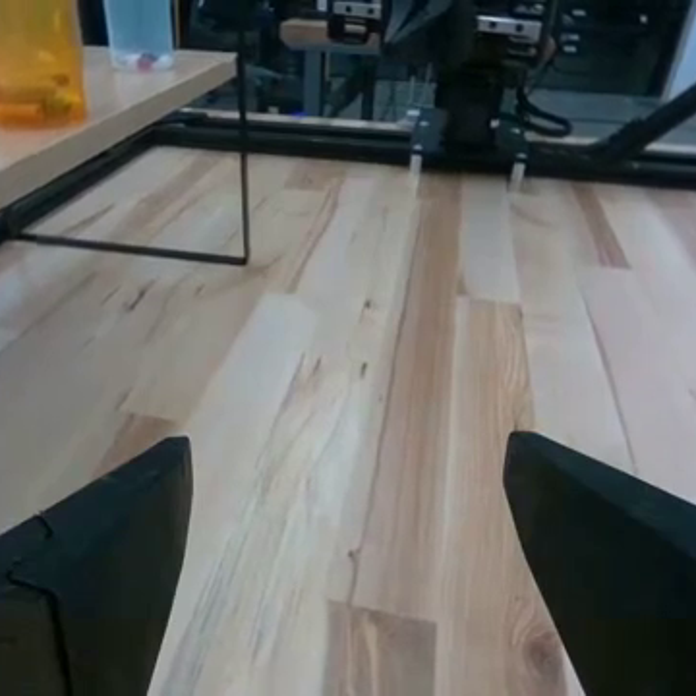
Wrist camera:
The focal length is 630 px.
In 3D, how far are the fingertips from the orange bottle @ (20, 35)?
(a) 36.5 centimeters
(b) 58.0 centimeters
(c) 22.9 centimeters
(c)
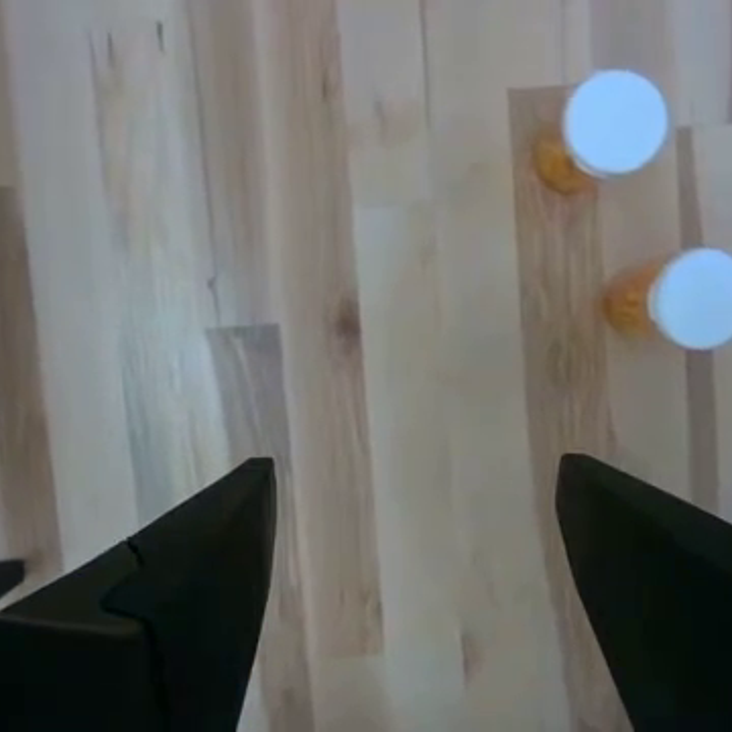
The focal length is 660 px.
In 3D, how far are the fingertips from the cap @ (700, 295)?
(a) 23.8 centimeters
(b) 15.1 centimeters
(a)
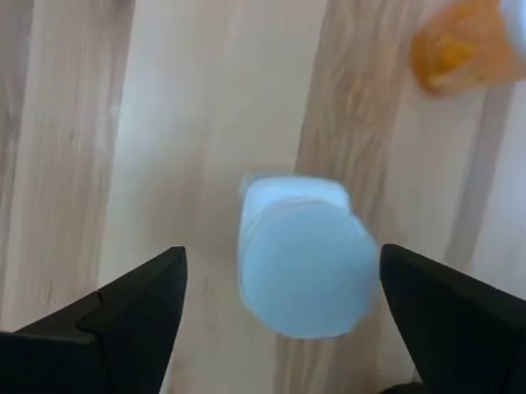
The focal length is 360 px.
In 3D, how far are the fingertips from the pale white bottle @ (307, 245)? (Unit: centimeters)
1.4 centimeters
